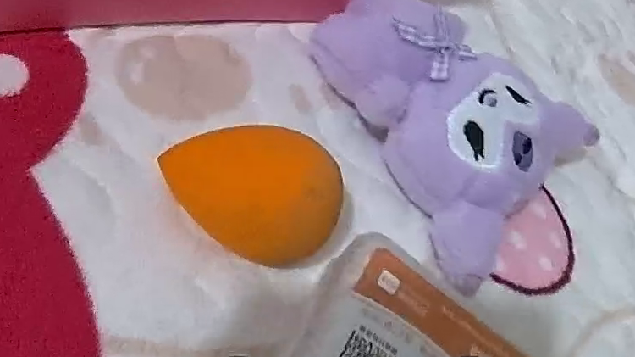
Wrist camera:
Measuring each object's horizontal distance from the right edge of the image, which is farther, the purple plush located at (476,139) or the orange sponge?
=> The orange sponge.
Panning a tight window horizontally from the orange sponge toward the purple plush: is that a pan to the right or left?
=> Right.
